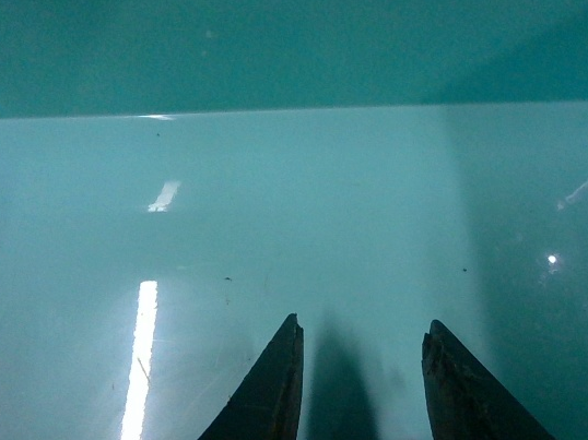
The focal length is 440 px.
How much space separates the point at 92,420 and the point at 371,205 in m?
0.09

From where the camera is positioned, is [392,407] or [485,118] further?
[485,118]

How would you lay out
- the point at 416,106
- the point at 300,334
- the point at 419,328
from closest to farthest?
the point at 300,334, the point at 419,328, the point at 416,106

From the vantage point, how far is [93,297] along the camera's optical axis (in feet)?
0.41

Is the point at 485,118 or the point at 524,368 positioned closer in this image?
the point at 524,368

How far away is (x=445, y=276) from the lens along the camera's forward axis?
0.12m

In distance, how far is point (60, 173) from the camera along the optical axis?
0.14 metres

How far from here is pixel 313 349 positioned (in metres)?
0.11

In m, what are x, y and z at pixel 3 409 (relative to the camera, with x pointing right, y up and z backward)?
(-0.073, -0.048, -0.115)

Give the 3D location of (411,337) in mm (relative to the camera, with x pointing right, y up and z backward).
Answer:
(31, -32, -114)

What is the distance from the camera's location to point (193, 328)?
0.12 metres

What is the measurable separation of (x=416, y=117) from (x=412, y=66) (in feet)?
0.07

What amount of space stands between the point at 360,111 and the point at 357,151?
0.046 ft

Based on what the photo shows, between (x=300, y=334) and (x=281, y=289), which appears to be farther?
(x=281, y=289)

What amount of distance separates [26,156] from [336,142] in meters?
0.10

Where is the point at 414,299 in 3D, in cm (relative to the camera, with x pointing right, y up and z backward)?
(3.3, -2.2, -11.8)

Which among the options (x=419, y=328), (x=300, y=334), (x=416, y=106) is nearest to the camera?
(x=300, y=334)

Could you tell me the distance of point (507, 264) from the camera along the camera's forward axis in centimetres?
12.0

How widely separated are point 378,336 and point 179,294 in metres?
0.06

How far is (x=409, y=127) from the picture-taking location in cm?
13.7

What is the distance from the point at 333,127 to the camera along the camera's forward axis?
0.454 feet

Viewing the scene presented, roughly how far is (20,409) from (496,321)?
0.412 ft

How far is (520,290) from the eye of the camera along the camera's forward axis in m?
0.12
